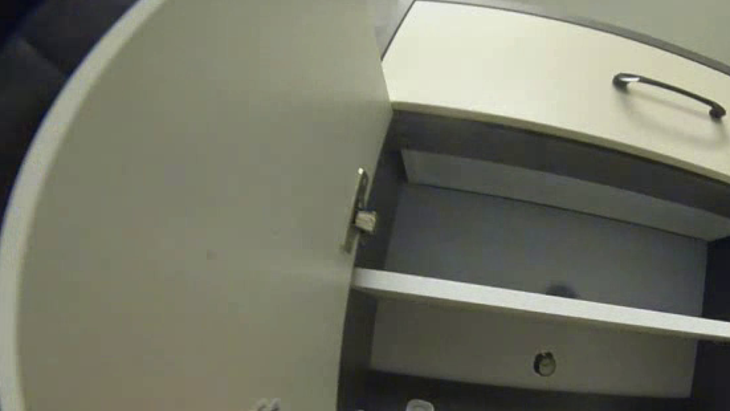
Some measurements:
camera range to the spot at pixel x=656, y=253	18.9 inches
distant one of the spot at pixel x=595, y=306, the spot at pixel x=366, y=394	the spot at pixel x=366, y=394
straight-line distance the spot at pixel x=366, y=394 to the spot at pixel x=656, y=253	18.2 inches
